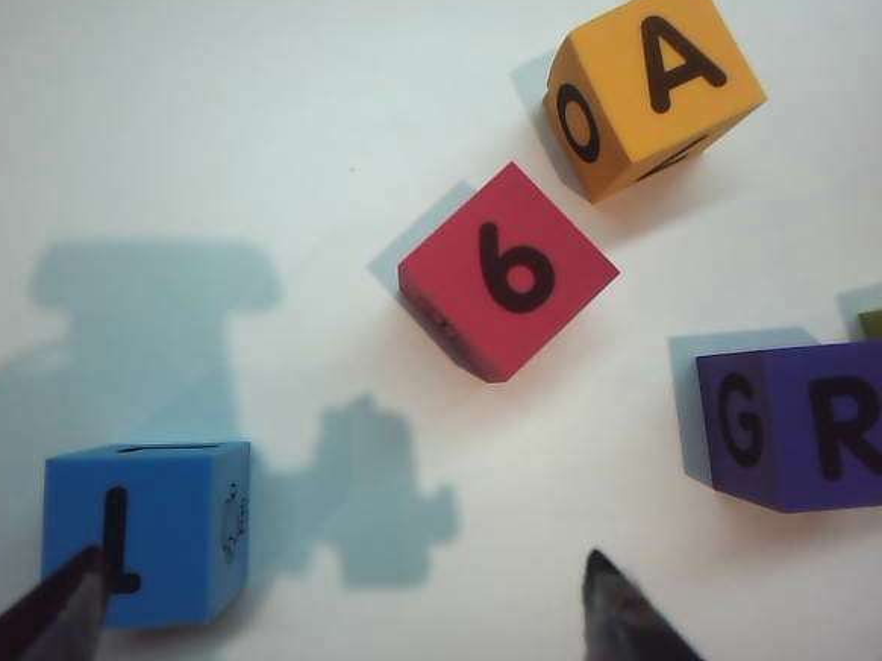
<question>tcp to the blue block @ x=147, y=528 along the approach axis, how far
Use millimeters. Tell me briefly.</question>
<answer>82 millimetres forward.</answer>
<question>Align with the blue block @ x=147, y=528: left or right? Answer in a sentence.</question>
<answer>I'm going with left.</answer>
